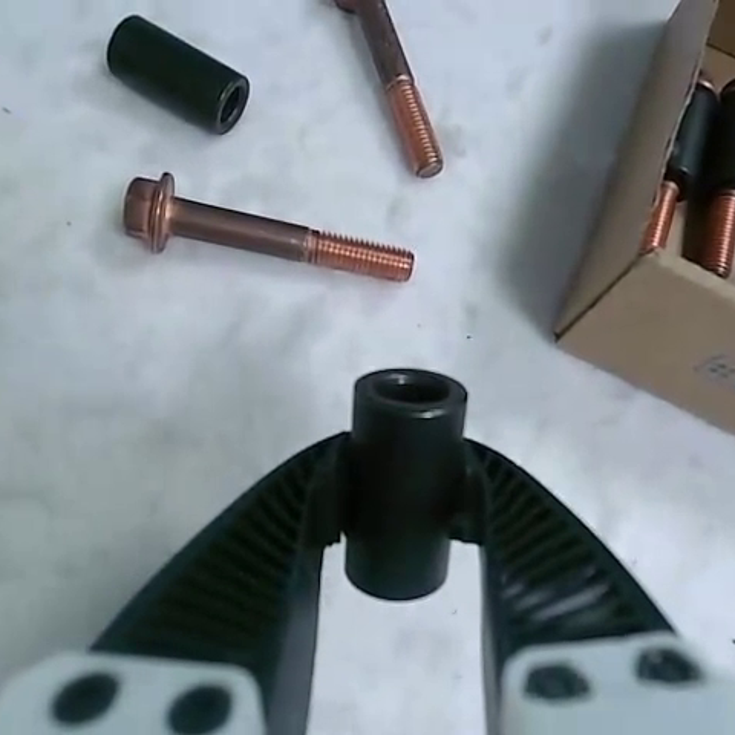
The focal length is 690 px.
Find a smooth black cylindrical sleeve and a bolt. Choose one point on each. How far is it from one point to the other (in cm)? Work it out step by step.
Smooth black cylindrical sleeve: pixel (179, 77), depth ≈ 18.2 cm
Bolt: pixel (156, 215), depth ≈ 16.5 cm
Difference across the image ≈ 4.0 cm
Depth difference = 18.2 - 16.5 = 1.7 cm
Total distance = √(difference across the image² + depth difference²) = √(4.0² + 1.7²) = 4.3 cm
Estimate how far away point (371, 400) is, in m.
0.117
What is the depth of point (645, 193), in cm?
16.6
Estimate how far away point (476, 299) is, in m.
0.191
